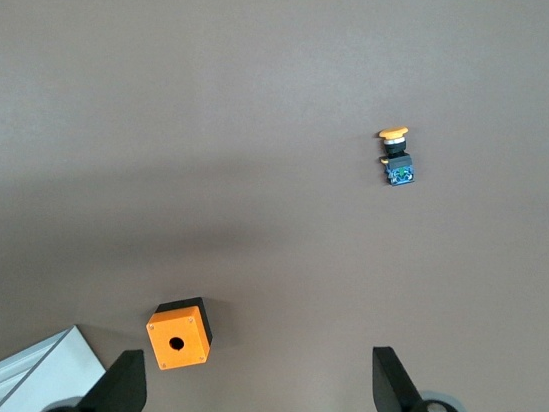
Along the camera's viewing axis, point (321, 366) is 25.2 in out.
The depth of point (401, 254) is 23.4 in.
Looking through the camera, point (318, 196) is about 22.7 in away.
In camera coordinates, point (188, 162) has a depth of 22.3 in.
